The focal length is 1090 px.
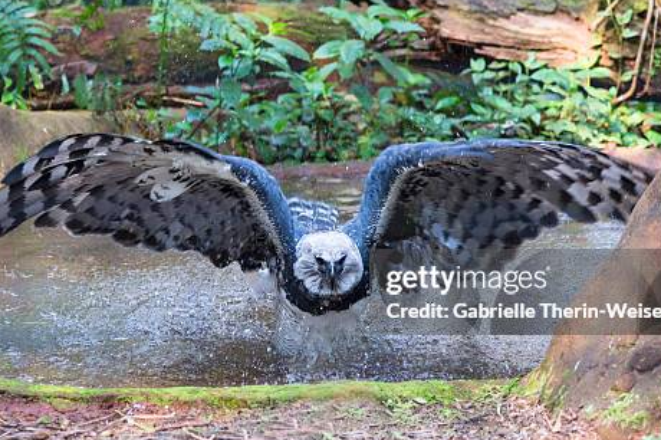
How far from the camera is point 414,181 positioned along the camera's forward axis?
4.61 m

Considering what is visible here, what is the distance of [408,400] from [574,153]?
1398mm

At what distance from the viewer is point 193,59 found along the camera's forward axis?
9.53 metres

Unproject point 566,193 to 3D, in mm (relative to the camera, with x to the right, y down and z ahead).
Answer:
(960, -109, 4459)

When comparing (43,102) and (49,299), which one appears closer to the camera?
(49,299)

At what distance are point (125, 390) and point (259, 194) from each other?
1.63m

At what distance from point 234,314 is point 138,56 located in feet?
16.0

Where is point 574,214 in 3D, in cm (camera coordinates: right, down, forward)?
(99, -2, 446)

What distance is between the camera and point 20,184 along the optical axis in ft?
14.1

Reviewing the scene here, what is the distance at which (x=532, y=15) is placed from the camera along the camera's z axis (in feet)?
29.3

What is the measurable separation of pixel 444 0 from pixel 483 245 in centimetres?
426

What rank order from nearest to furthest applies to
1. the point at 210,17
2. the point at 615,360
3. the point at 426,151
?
the point at 615,360 → the point at 426,151 → the point at 210,17

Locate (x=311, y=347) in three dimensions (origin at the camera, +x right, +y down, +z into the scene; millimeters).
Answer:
(-84, 545, 4678)

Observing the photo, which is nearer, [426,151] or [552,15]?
[426,151]

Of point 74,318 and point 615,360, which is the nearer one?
point 615,360

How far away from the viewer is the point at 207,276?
5.54m

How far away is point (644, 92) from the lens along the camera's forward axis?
353 inches

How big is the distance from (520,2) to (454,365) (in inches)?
208

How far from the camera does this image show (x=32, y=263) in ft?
18.4

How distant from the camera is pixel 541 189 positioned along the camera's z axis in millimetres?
4534

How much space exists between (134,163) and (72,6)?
6.47 metres

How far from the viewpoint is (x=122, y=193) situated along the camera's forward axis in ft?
15.3

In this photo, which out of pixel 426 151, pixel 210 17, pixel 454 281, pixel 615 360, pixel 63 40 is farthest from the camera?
pixel 63 40
